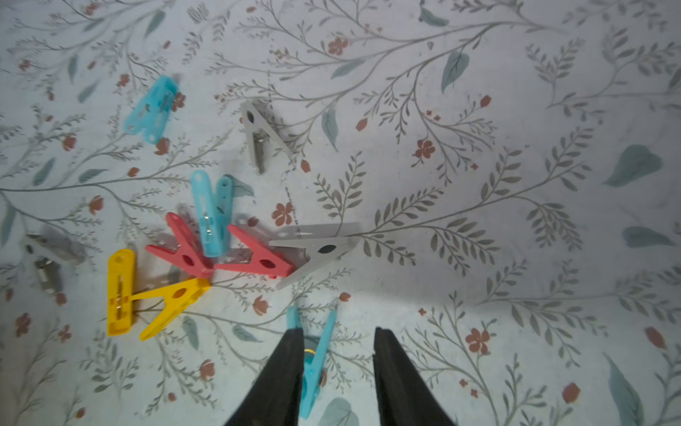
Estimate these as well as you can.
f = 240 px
1. How much distance separates the camera from the surface at (283, 45)?
About 8.0 inches from the camera.
2. Report the depth value at the surface at (526, 279).
5.5 inches.
3. Do you think the surface at (191, 86) or the surface at (159, 366) is closer to the camera?
It's the surface at (159, 366).
4. please estimate depth for the surface at (142, 399)
Looks like 6.5 inches.
5. What distance separates the surface at (85, 381) from the camera?
Maybe 6.9 inches.
6. what is distance of the surface at (257, 294) to the camera
Around 6.5 inches.
